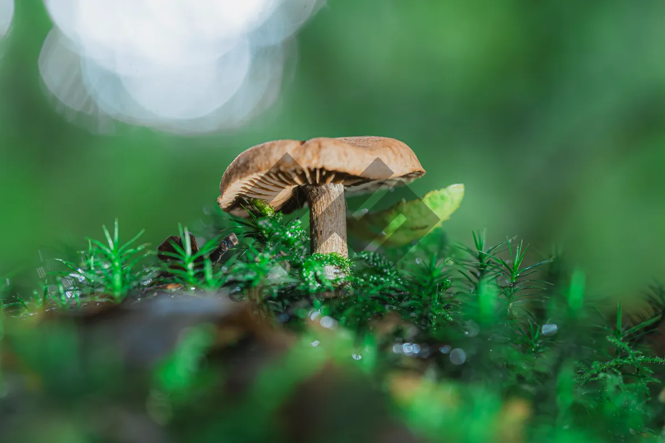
| camera depth of the mushroom stem | 9.0 cm |
| the mushroom stem at pixel [328, 221] to the mushroom at pixel [317, 180] straight line | 1.0 cm |
| d(the green leaf at pixel [408, 217], point [55, 354]) | 6.3 cm |
| depth at the mushroom at pixel [317, 180] | 8.3 cm |
| range to the green leaf | 8.8 cm |
